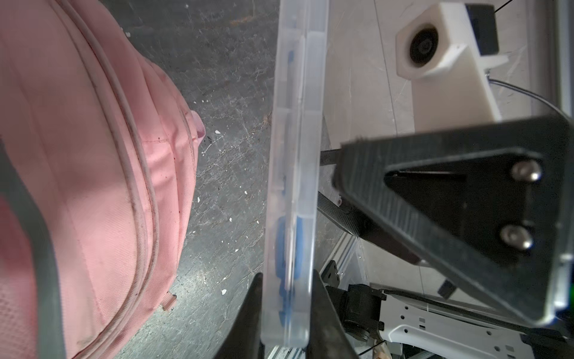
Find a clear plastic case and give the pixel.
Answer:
(291, 156)

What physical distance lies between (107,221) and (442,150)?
0.177 m

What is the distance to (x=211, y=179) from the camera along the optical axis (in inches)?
11.89

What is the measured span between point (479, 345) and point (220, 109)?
1.702ft

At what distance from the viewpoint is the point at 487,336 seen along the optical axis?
0.994 feet

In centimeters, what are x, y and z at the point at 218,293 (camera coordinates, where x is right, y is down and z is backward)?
(-9.9, 16.8, -29.2)

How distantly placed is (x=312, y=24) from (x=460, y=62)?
3.70 inches

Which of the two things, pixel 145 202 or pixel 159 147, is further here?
pixel 159 147

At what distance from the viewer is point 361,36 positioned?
1.826 ft

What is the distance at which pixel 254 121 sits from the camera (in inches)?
15.08

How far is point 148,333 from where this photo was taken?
22.4 cm

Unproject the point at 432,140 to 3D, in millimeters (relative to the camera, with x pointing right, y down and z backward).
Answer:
(49, -9, -67)

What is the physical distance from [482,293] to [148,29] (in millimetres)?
368

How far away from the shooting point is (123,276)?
13.1cm

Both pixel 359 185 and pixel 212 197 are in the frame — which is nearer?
pixel 359 185

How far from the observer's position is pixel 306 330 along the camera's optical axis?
0.219ft

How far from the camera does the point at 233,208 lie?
1.075ft

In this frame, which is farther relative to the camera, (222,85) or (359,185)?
(222,85)
